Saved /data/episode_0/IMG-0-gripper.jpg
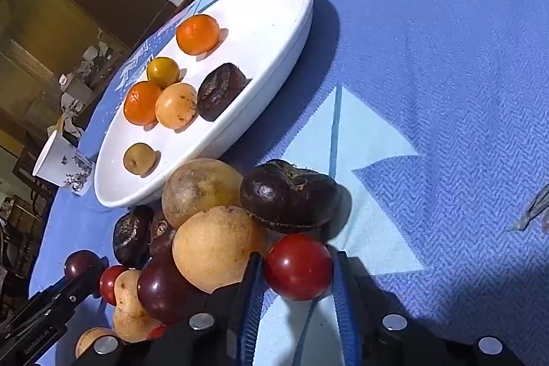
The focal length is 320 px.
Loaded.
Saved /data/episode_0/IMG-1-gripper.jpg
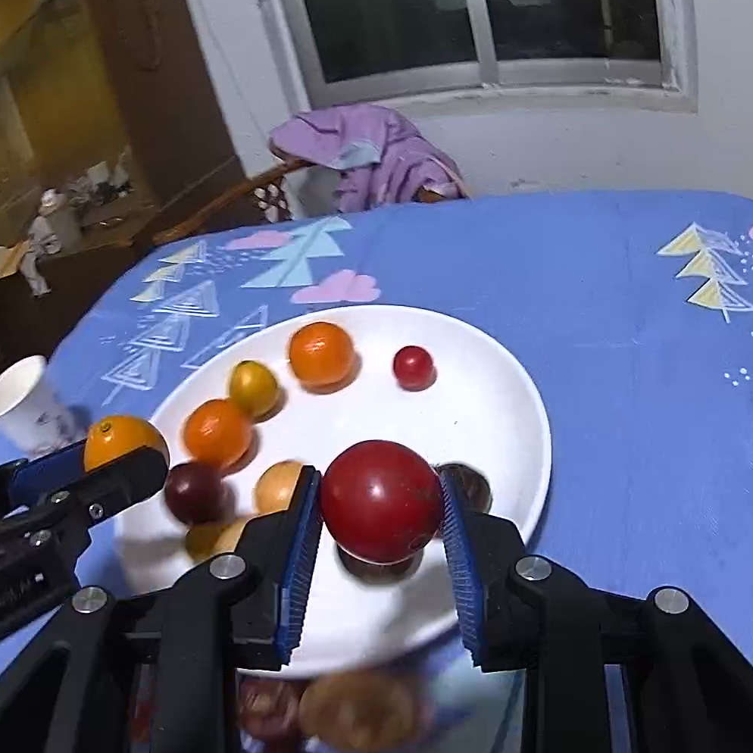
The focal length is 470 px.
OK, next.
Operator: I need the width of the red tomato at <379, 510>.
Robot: roughly 31mm
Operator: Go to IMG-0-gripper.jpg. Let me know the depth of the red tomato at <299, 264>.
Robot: About 114mm.
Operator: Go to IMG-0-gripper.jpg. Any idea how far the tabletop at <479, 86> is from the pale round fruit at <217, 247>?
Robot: About 138mm.
